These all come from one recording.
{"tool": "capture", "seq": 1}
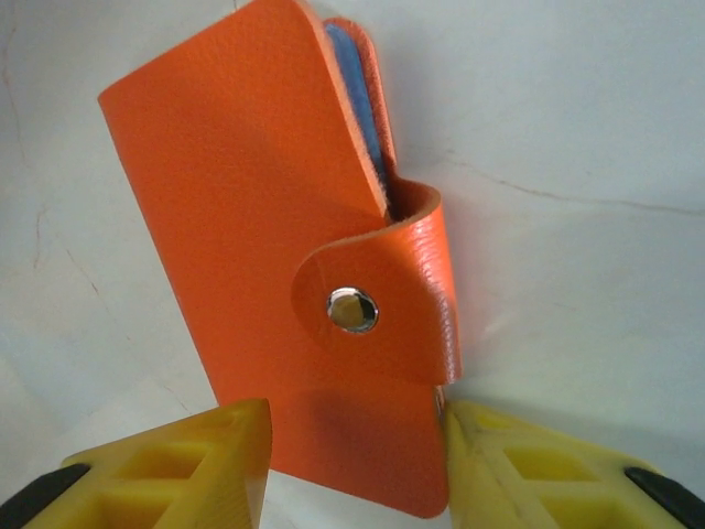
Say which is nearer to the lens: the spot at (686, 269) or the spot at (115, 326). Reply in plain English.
The spot at (686, 269) is nearer the lens.

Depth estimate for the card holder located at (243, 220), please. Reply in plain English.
8.5 cm, roughly.

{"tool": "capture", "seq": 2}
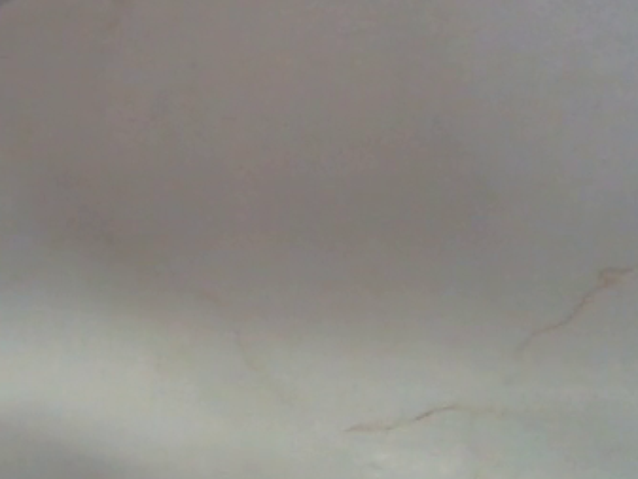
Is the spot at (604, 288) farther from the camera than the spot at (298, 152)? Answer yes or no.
No

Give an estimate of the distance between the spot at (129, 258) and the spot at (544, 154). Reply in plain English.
approx 14.2 cm

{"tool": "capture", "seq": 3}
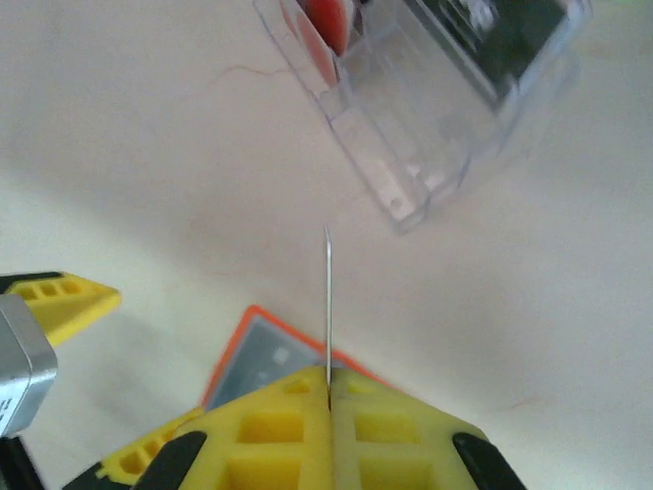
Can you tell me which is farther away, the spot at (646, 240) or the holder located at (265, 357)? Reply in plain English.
The holder located at (265, 357) is further away.

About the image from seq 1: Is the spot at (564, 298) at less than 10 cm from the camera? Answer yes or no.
Yes

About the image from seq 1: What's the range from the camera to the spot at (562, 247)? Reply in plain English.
Maybe 7.3 cm.

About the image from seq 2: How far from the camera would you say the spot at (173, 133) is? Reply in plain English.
Roughly 22.8 cm.

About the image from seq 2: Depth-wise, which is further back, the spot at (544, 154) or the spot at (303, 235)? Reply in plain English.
My answer is the spot at (303, 235).

